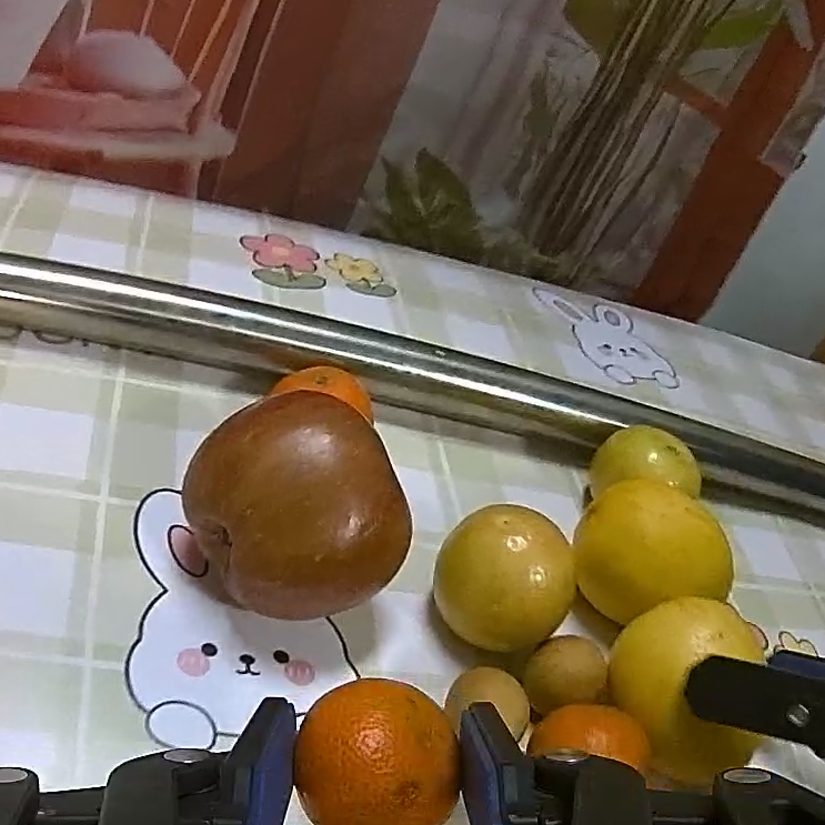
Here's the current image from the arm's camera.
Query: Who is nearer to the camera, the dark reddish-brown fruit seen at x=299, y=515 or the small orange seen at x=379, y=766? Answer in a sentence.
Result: The small orange is closest.
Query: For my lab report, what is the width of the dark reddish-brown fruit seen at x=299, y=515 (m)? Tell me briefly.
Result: About 0.059 metres, judging by the image.
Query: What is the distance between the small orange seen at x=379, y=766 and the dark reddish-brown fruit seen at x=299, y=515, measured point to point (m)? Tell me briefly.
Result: Close to 0.095 metres.
